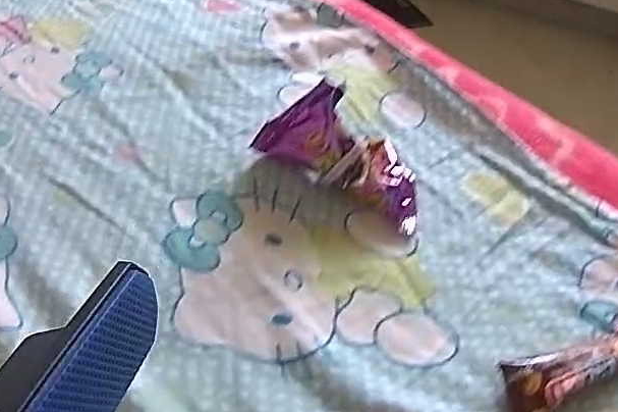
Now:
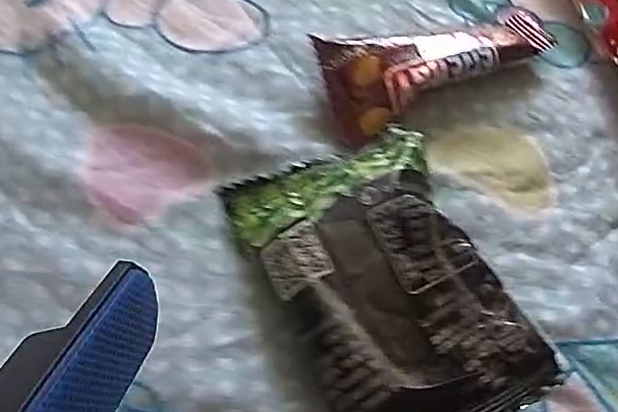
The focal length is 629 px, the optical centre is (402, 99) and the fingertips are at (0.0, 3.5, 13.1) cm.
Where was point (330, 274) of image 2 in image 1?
out of view
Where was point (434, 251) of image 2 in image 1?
out of view
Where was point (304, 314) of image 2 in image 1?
out of view
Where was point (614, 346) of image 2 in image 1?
out of view
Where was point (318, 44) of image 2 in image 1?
[502, 367]
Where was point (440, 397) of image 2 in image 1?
out of view
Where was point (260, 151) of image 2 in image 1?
out of view
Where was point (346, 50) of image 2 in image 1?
[520, 370]
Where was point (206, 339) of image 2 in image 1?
out of view
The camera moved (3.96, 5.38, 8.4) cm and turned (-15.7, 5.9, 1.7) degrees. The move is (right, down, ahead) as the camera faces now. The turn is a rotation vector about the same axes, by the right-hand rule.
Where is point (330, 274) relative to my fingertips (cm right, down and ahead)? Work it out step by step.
Same point in image 1: out of view, so can't triangulate
Depth by eye ≈ 13.0 cm
Right of the camera = (x - centre x) * depth / focal length = (330 - 402) * 13.0 / 629 = -1.5 cm
Down from the camera = (y - centre y) * depth / focal length = (274 - 99) * 13.0 / 629 = 3.6 cm
From the fingertips = (right, down, depth) - fingertips = (-1.5, 3.6, 13.0) - (0.0, 3.5, 13.1) = (-1.5, 0.1, -0.1) cm
Would closing now pinch that exact spot? yes
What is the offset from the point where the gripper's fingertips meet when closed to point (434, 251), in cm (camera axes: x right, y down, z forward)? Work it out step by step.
Same point in image 1: out of view, so can't triangulate
Depth by eye ≈ 13.8 cm
Right of the camera = (x - centre x) * depth / focal length = (434 - 402) * 13.8 / 629 = 0.7 cm
Down from the camera = (y - centre y) * depth / focal length = (251 - 99) * 13.8 / 629 = 3.3 cm
From the fingertips = (right, down, depth) - fingertips = (0.7, 3.3, 13.8) - (0.0, 3.5, 13.1) = (0.7, -0.2, 0.7) cm
Would closing now pinch that exact spot? maybe
